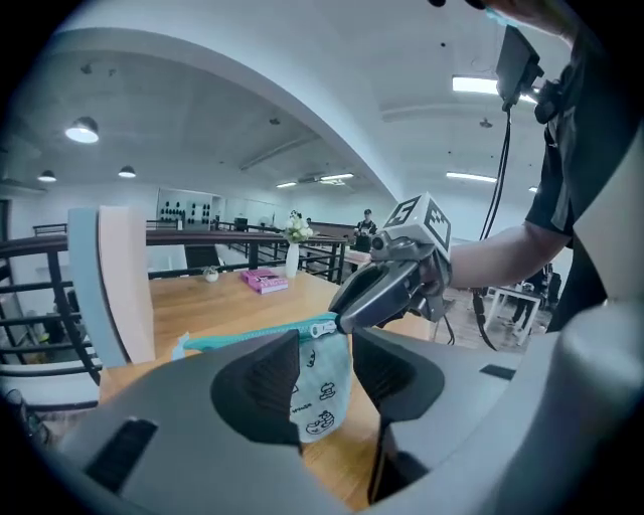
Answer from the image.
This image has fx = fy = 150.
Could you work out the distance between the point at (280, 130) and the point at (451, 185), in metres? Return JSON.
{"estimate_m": 4.98}

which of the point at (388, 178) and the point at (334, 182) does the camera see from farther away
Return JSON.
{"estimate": "point at (334, 182)"}

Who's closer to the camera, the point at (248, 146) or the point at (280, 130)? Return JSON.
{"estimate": "point at (280, 130)"}

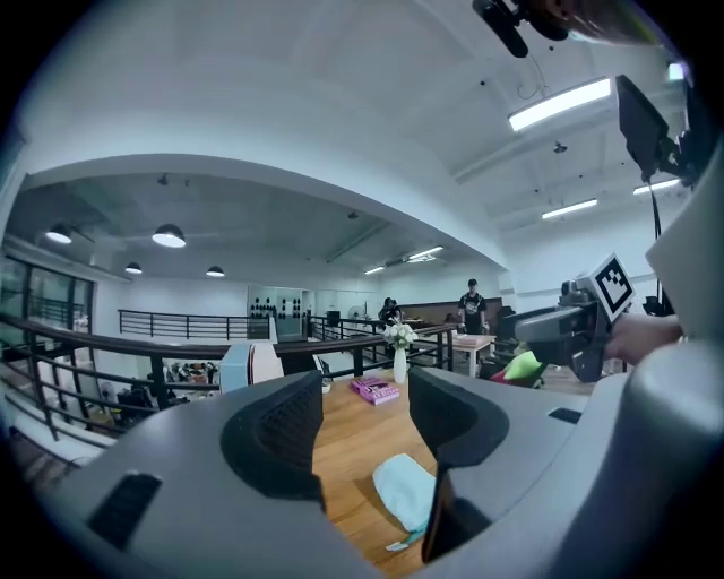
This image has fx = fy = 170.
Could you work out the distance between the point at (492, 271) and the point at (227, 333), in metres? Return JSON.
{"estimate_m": 8.34}

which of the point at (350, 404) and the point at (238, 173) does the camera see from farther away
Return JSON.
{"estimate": "point at (238, 173)"}

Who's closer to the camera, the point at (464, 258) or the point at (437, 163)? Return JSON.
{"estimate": "point at (437, 163)"}

